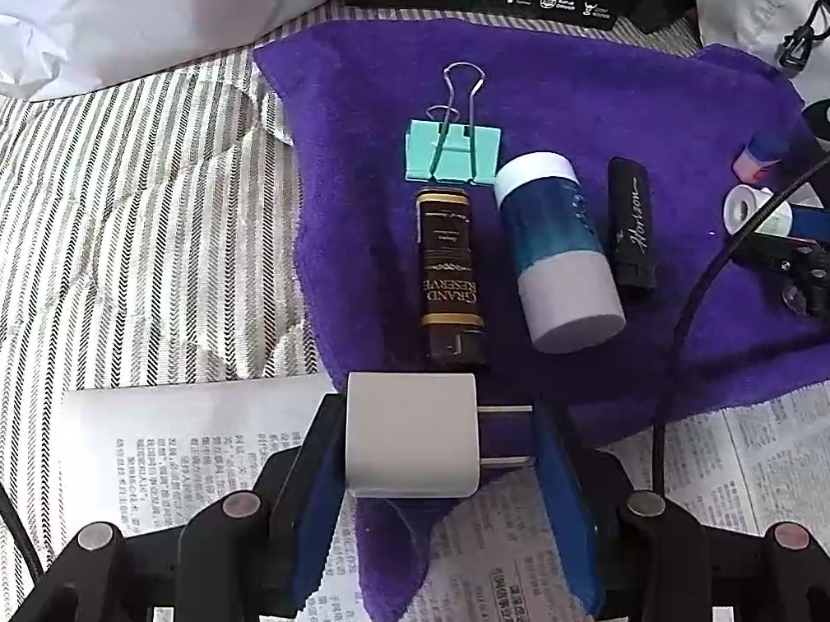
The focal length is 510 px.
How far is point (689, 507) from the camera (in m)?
0.174
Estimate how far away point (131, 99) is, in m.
0.228
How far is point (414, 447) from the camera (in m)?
0.101
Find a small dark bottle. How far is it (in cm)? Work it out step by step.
Position in the image: (448, 276)
Opposite edges: (420, 282), (476, 276)
Apparent span = √((476 − 420)² + (282 − 276)²) = 56 px
Actual span ≈ 2.1 cm
Distance from the camera = focal length × actual span ÷ apparent span = 510 × 2.1 ÷ 56 = 19.1 cm
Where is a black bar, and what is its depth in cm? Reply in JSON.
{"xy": [632, 235], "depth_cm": 21.8}
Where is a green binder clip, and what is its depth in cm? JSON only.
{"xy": [452, 149], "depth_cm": 22.1}
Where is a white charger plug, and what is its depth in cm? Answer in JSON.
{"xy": [414, 433], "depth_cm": 10.2}
